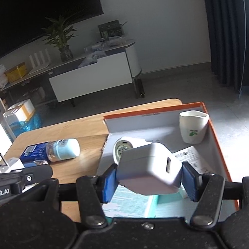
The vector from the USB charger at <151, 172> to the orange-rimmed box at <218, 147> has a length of nineteen centimetres.
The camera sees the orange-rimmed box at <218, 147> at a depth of twenty-six centimetres.
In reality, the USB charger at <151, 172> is four centimetres wide.
